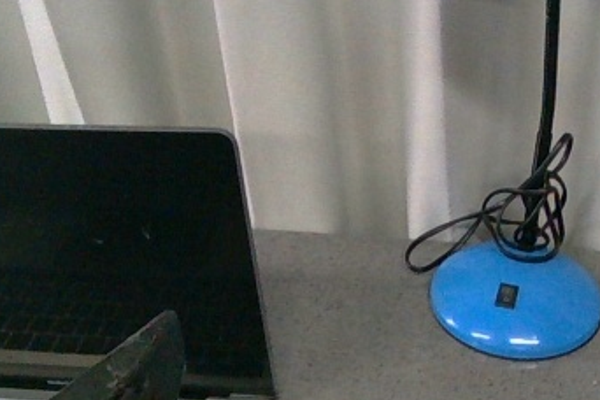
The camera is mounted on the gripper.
range to the laptop seen at (25, 302) from gripper tips: 43 cm
